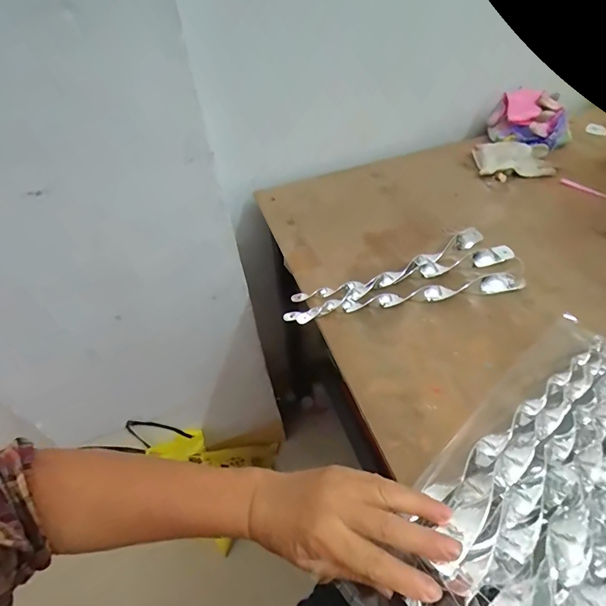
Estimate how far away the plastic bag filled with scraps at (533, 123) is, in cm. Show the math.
Edges: (487, 121), (568, 120)
Actual size ≈ 14.6 cm
Apparent size = √((568 − 487)² + (121 − 120)²) = 81 px
Focal length ≈ 400 px
Depth = focal length × actual size / apparent size = 400 × 14.6 / 81 = 72.1 cm
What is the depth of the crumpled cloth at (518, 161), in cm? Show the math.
Edges: (476, 166), (555, 168)
Actual size ≈ 13.6 cm
Apparent size = √((555 − 476)² + (168 − 166)²) = 79 px
Depth = focal length × actual size / apparent size = 400 × 13.6 / 79 = 68.9 cm
